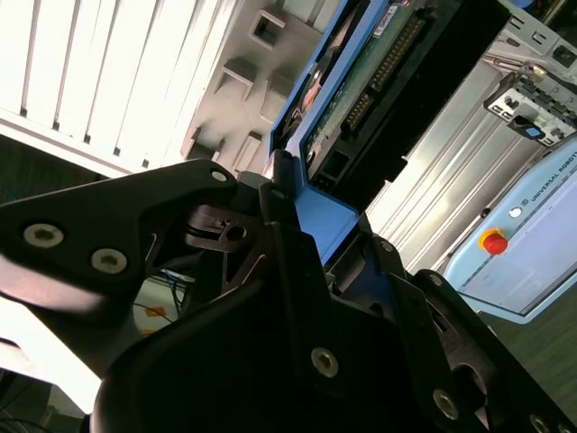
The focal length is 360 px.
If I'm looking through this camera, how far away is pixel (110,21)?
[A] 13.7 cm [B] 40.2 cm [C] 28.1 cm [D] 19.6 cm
[B]
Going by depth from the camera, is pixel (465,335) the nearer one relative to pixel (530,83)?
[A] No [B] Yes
[B]
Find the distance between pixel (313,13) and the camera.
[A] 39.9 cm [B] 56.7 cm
[A]
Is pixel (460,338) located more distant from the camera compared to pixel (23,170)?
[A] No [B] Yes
[A]
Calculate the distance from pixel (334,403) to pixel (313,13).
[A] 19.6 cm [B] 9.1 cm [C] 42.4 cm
[C]
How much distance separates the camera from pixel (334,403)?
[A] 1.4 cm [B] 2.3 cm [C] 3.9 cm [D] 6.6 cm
[D]
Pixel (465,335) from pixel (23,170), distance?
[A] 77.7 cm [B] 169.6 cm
[B]
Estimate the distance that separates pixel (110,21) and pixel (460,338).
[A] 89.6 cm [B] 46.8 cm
[B]
